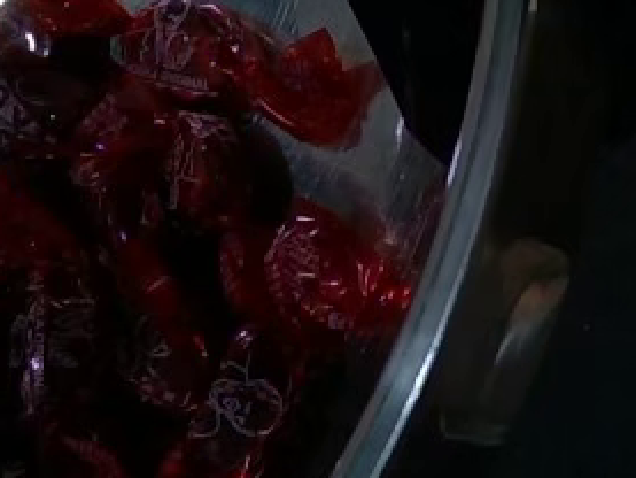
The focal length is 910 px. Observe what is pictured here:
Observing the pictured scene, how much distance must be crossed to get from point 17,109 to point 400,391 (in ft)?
0.367

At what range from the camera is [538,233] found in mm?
70

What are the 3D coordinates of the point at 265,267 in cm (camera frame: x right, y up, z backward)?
(-0.7, -0.4, -13.4)

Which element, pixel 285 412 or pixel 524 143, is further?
pixel 285 412

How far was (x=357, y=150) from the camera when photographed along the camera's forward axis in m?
0.131

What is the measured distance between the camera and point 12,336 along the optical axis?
0.152m

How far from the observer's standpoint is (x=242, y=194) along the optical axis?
0.139 metres

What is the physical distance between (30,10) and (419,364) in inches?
5.00

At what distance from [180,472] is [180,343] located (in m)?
0.019

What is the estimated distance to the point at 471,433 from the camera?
0.073 meters

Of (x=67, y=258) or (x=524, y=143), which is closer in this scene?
(x=524, y=143)

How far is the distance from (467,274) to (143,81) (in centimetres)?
9.9

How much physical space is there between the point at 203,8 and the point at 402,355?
9.2 centimetres

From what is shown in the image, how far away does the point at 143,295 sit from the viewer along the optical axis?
14.6 centimetres

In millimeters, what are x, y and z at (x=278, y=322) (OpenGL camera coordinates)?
(-5, -12, -130)

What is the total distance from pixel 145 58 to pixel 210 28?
0.049 ft

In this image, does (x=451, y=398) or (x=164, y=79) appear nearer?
(x=451, y=398)

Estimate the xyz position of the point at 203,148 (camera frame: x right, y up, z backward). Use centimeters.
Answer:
(-1.7, 1.4, -14.2)

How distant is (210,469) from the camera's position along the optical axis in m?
0.132

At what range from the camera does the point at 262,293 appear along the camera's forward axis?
0.133 m

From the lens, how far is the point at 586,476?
0.618 metres
